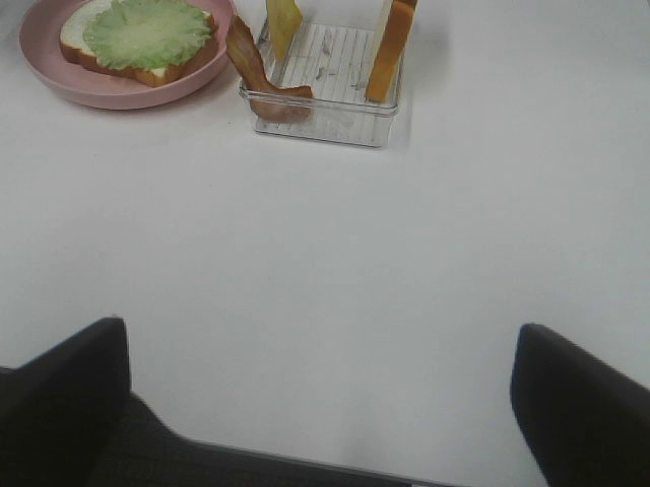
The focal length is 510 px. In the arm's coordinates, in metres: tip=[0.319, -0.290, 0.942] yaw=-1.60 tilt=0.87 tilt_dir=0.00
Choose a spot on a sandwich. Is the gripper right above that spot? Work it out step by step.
Sandwich: pixel (154, 43)
Where the gripper would land: (326, 448)
Error right in the image ≈ -0.158 m
Error up in the image ≈ 0.347 m
Image right, in the arm's axes = (cos(yaw), sin(yaw)) = (cos(-1.60), sin(-1.60)) = (-0.029, -1.000)
Image up, in the arm's axes = (-sin(yaw), cos(yaw)) = (1.000, -0.029)
Move = error right × image right + error up × image up = -0.158 × (-0.029, -1.000) + 0.347 × (1.000, -0.029) = (0.352, 0.148) m
New position = tip + move = (0.319, -0.290) + (0.352, 0.148) = (0.671, -0.142) m
Distance to move = √(0.352² + 0.148²) = 0.382 m
Lined up (within 0.02 m)? 0.382 ≥ 0.02, so no
